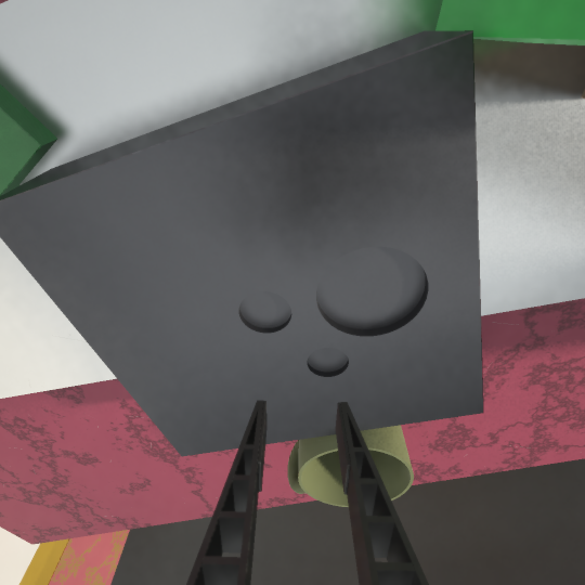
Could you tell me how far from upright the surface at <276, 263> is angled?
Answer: 90°.
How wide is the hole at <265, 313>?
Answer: 2.8 cm.
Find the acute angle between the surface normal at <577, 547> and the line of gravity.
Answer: 90°.
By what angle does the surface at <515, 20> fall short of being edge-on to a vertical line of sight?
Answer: 0°.
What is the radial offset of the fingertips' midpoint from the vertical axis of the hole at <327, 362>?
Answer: 4.2 cm.
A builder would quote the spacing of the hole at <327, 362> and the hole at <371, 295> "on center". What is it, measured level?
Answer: 5.2 cm.
